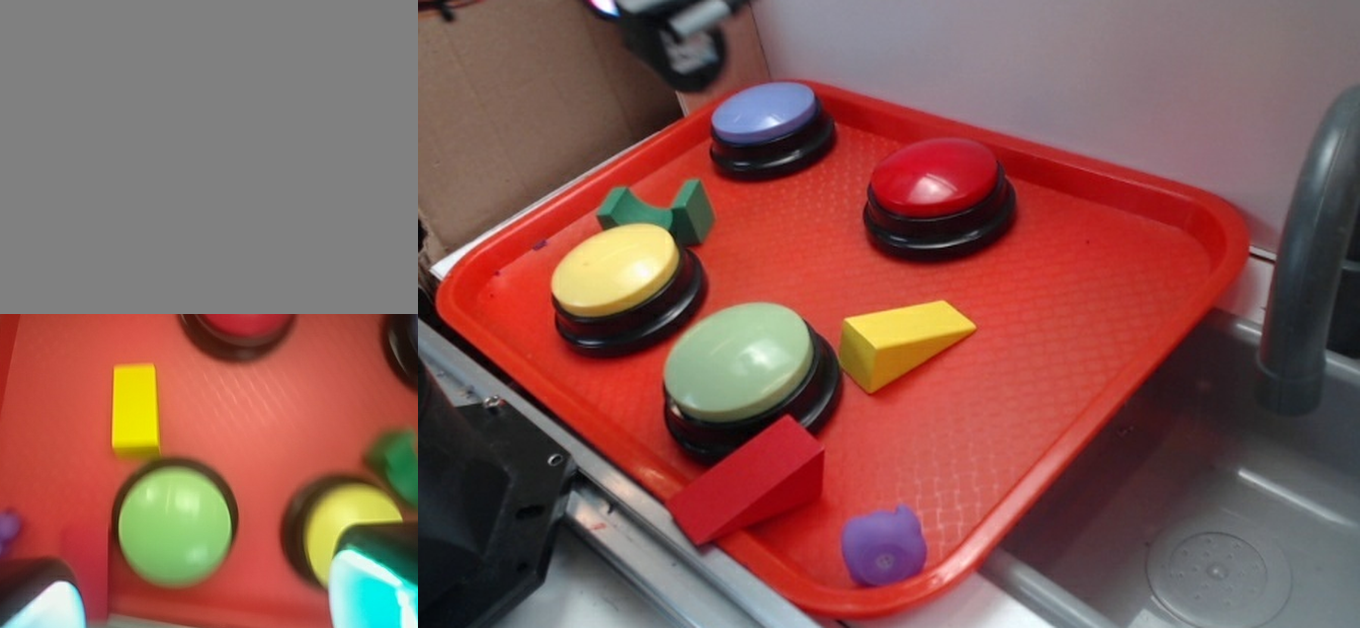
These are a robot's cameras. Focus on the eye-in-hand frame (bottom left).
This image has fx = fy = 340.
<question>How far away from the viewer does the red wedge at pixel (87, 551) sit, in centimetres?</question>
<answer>Approx. 21.4 centimeters.</answer>
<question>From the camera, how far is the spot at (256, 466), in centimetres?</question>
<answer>Approx. 24.4 centimeters.</answer>
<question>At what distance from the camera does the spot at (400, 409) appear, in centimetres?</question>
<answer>Approx. 25.4 centimeters.</answer>
